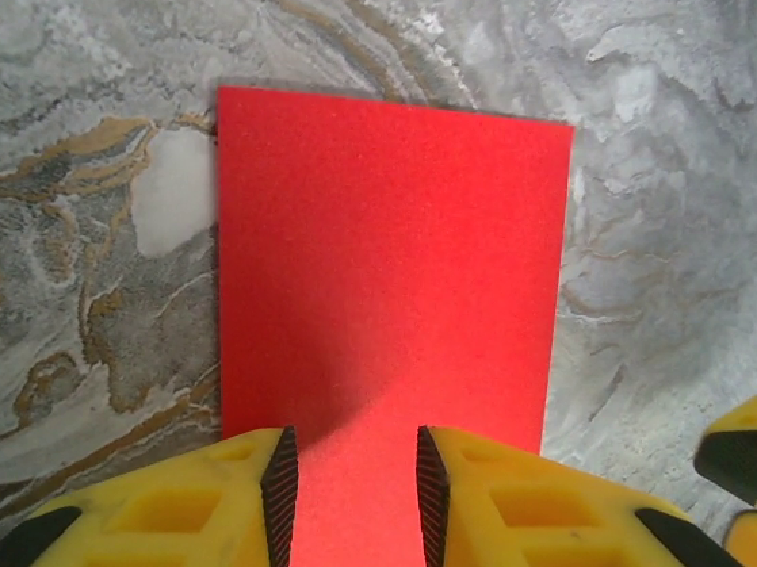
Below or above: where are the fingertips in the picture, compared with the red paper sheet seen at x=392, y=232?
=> In the picture, the fingertips are below the red paper sheet seen at x=392, y=232.
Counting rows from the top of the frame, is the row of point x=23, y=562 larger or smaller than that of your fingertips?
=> The row number is larger for point x=23, y=562.
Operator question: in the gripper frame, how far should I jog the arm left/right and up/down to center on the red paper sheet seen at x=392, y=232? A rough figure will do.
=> It's 0.01 metres to the right and 0.03 metres up.
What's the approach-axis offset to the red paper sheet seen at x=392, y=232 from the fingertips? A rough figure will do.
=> Roughly 0.03 metres ahead of the tips.
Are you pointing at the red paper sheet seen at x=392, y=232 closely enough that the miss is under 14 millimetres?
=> No
